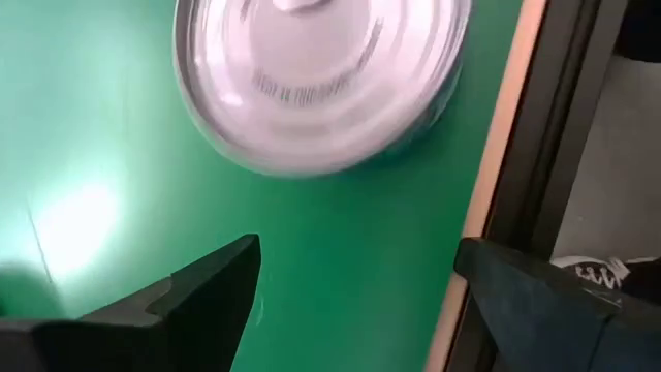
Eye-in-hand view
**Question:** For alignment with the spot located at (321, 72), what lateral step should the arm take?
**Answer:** Left 1.3 cm.

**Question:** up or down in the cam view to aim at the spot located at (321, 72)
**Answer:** Up.

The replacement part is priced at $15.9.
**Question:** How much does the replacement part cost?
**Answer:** $15.9

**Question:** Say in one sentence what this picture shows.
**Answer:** A gripper's two dark fingers are seen near a round metal can on a glossy table.

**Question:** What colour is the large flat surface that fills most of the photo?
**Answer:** Green

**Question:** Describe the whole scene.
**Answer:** A round metal can with a ring-pull lid sits on a shiny tabletop, with a bright light reflection at the left. Two dark gripper fingers reach in from the bottom of the view. Past the table's edge on the right, part of a black and white shoe is visible on a grey floor.

